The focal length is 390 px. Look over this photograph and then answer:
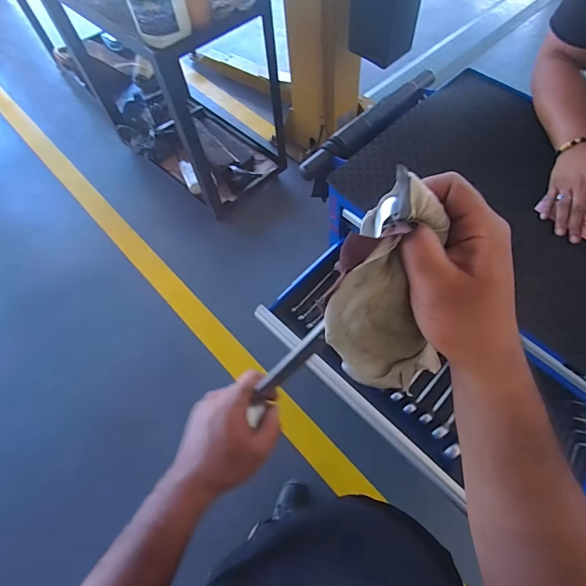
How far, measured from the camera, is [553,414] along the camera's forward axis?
0.654m

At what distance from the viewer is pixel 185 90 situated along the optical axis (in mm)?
2269

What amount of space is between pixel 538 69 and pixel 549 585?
0.860 metres

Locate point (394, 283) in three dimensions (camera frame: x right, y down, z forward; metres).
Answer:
(0.062, -0.006, 0.233)

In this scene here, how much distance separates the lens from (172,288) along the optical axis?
1853 millimetres

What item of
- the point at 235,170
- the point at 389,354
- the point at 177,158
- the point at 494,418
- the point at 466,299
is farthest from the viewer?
the point at 177,158

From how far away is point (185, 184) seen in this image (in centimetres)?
192.4

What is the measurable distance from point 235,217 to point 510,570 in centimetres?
182.2

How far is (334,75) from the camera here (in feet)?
5.265

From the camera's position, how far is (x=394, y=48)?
1.342m

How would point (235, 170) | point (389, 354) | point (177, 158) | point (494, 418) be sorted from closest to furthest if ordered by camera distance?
point (494, 418), point (389, 354), point (235, 170), point (177, 158)

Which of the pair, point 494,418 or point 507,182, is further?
point 507,182

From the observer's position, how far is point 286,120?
2.005 meters

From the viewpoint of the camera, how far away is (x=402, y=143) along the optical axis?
73.3 centimetres

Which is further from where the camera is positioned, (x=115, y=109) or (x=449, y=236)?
(x=115, y=109)

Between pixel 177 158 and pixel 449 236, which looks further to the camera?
pixel 177 158

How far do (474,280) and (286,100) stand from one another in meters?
2.098

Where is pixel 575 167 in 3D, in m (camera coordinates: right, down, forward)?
(0.483, -0.214, 0.617)

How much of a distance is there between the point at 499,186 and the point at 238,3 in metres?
1.181

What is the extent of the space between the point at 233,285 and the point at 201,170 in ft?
1.998

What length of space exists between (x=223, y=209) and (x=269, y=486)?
1240mm

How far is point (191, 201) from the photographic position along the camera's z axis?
193.0cm

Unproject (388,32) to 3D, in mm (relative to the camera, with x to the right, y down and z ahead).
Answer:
(342, -933, 1309)
